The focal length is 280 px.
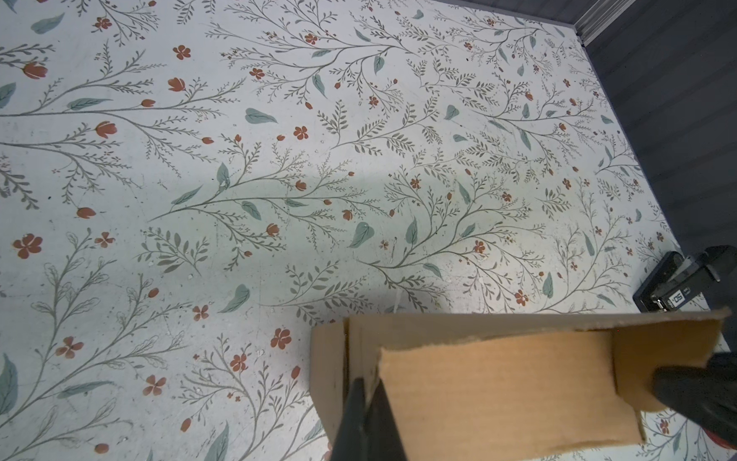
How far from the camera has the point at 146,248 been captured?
23.0 cm

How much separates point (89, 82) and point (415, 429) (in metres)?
0.365

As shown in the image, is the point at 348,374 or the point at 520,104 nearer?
the point at 348,374

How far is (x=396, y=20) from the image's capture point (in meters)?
0.418

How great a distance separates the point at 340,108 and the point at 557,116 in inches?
14.93

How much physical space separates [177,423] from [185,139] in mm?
225

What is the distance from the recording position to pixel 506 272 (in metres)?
0.343

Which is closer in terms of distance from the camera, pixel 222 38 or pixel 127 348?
pixel 127 348

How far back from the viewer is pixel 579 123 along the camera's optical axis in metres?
0.494

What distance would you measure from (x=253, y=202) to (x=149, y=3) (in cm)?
23.4

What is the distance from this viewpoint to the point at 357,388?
87 mm

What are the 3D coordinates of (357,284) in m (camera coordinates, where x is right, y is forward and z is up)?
(-0.011, 0.279, -0.050)

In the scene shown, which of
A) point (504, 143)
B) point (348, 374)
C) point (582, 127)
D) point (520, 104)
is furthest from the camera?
point (582, 127)

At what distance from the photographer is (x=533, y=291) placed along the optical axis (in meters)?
0.348

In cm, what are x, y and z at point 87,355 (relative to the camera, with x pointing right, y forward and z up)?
(-20.1, 19.8, -8.4)

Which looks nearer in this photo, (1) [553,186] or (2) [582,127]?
(1) [553,186]

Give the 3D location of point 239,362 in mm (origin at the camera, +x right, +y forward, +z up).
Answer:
(-105, 227, -101)

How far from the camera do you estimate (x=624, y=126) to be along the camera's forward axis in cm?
59.5

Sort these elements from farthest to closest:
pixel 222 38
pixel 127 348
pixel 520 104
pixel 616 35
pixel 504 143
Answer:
1. pixel 616 35
2. pixel 520 104
3. pixel 504 143
4. pixel 222 38
5. pixel 127 348

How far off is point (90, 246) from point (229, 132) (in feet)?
0.476

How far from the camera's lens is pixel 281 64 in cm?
32.8

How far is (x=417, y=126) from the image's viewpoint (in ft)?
1.204

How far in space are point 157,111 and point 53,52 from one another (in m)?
0.095
